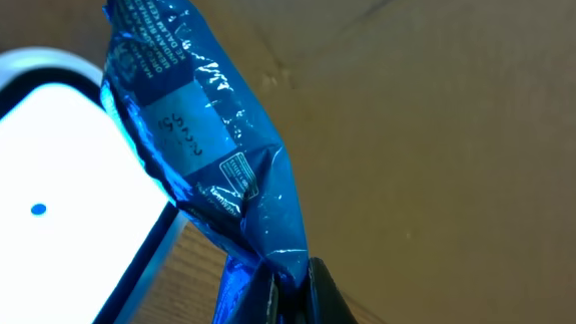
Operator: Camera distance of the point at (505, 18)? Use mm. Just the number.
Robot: 155
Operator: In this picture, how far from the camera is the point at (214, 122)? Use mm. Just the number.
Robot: 83
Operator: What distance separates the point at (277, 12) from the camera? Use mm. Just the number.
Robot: 165
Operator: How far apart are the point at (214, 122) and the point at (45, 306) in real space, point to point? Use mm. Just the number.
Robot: 83
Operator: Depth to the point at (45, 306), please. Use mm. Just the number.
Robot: 104
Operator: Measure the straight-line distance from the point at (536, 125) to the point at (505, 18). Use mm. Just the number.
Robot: 81
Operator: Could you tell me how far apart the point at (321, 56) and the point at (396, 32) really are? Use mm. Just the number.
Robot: 41
